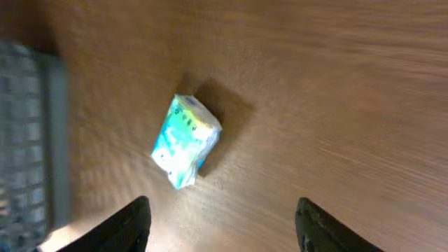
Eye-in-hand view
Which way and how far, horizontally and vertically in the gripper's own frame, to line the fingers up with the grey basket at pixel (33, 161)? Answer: 29.9 centimetres to the left; 12.8 centimetres down
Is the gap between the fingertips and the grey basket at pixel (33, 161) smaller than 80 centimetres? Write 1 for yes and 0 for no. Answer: 1
